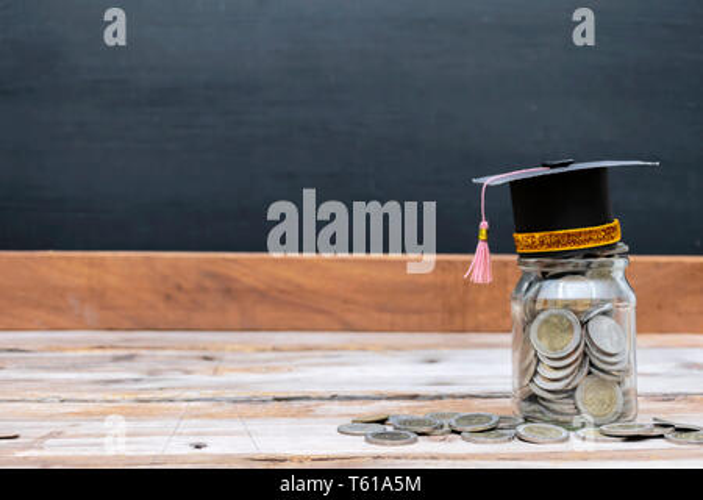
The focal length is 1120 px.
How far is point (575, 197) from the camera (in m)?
0.560
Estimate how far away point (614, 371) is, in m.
0.558
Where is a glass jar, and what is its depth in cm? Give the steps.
Position in the image: (574, 341)
Endpoints: (570, 258), (578, 425)
Size in pixels = √((578 - 570)² + (425 - 258)²) = 167 px
Real size ≈ 8.5 cm
Distance from the camera = focal length × real size / size in pixels = 1120 × 8.5 / 167 = 57.0 cm
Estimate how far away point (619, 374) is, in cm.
56.0
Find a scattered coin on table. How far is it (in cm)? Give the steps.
Position in the image: (542, 433)
Endpoints: (517, 432), (567, 435)
Size in pixels = √((567 - 517)² + (435 - 432)²) = 50 px
Real size ≈ 2.5 cm
Distance from the camera = focal length × real size / size in pixels = 1120 × 2.5 / 50 = 56.0 cm
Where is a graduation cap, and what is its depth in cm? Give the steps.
Position in the image: (553, 211)
Endpoints: (464, 275), (658, 164)
Size in pixels = √((658 - 464)² + (275 - 164)²) = 224 px
Real size ≈ 11.2 cm
Distance from the camera = focal length × real size / size in pixels = 1120 × 11.2 / 224 = 56.0 cm
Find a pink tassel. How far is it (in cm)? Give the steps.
Position in the image: (483, 249)
Endpoints: (472, 282), (508, 172)
Size in pixels = √((508 - 472)² + (282 - 172)²) = 116 px
Real size ≈ 6.4 cm
Distance from the camera = focal length × real size / size in pixels = 1120 × 6.4 / 116 = 61.8 cm
